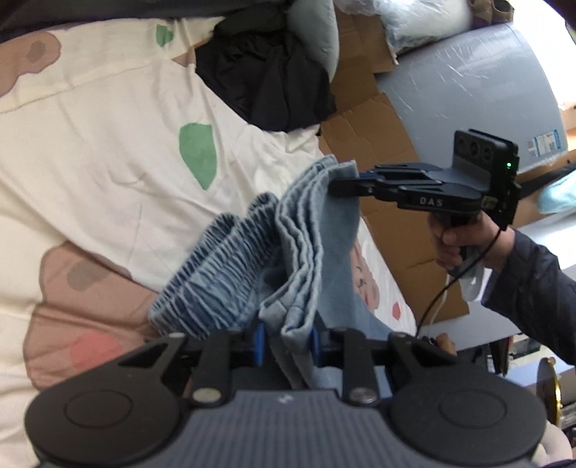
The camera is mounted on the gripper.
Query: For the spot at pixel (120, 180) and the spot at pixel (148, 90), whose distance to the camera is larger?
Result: As for the spot at pixel (120, 180) and the spot at pixel (148, 90), the farther away is the spot at pixel (148, 90).
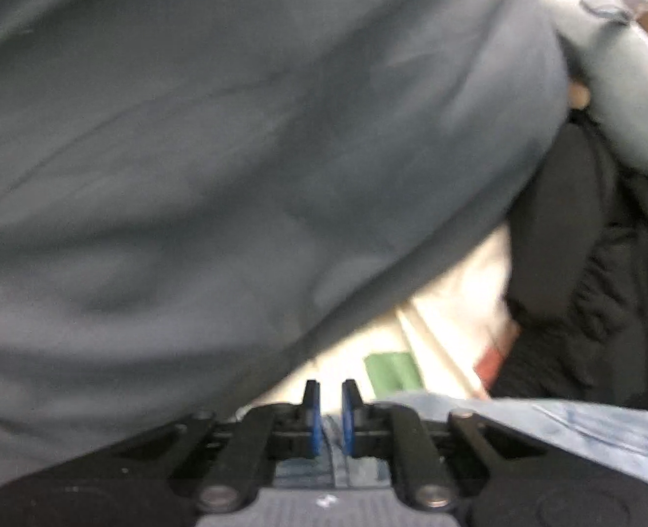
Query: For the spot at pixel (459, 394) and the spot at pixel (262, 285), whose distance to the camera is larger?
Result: As for the spot at pixel (459, 394) and the spot at pixel (262, 285), the farther away is the spot at pixel (459, 394).
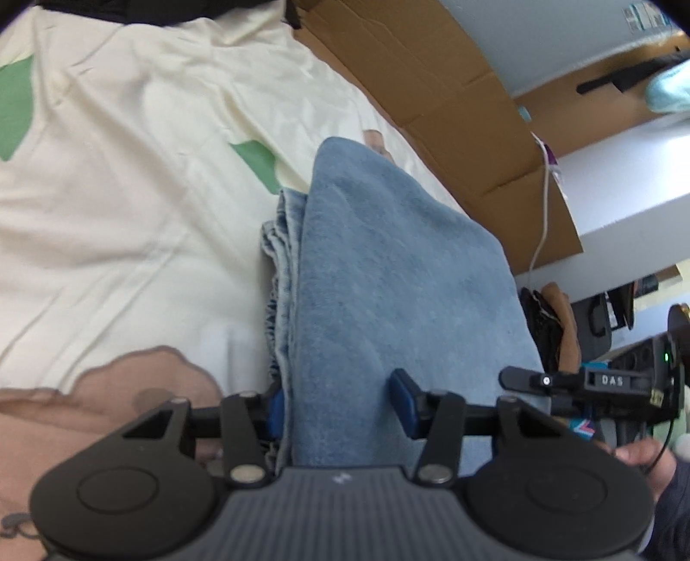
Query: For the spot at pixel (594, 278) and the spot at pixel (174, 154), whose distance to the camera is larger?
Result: As for the spot at pixel (594, 278) and the spot at pixel (174, 154), the farther away is the spot at pixel (594, 278).
